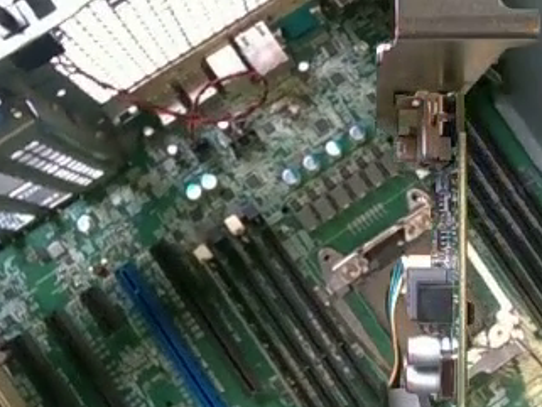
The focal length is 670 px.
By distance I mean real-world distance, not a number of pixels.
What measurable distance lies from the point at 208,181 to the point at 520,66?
16.3cm

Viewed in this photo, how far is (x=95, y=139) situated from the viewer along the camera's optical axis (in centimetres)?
32.1

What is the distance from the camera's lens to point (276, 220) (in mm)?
348

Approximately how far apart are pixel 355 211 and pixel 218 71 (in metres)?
0.10

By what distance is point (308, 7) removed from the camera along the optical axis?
35.0 cm

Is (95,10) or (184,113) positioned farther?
(184,113)

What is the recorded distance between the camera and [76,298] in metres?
0.35

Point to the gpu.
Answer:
[455,289]

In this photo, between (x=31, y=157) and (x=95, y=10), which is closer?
(x=95, y=10)

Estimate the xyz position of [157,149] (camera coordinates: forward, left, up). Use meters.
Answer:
(0.357, 0.058, 0.028)

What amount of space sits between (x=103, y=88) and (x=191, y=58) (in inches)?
1.77

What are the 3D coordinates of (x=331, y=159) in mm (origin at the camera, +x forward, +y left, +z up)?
(348, -32, 23)

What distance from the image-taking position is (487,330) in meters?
0.33

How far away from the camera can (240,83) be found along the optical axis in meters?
0.34

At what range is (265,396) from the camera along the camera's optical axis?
13.34 inches

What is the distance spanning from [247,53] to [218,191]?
2.87 inches

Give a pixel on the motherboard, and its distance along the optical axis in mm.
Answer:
(75, 289), 352 mm

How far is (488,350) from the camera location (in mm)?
329

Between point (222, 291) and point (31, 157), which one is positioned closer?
point (31, 157)
